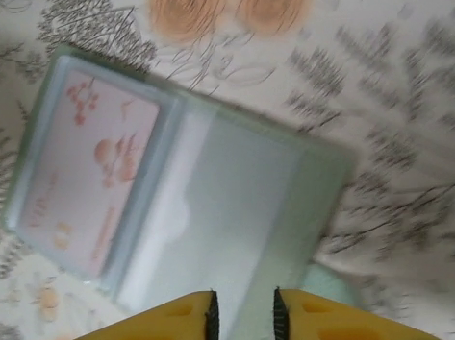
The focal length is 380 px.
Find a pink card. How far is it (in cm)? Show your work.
Position in the image: (101, 128)
Edges: (54, 256), (115, 87)
Size in pixels = sqrt((115 - 54)**2 + (256 - 87)**2) = 180 px
True size ~ 8.8 cm
Distance from the camera = focal length * true size / size in pixels = 380 * 8.8 / 180 = 18.6 cm
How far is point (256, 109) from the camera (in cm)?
15.6
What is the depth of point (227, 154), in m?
0.159
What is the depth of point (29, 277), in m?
0.200
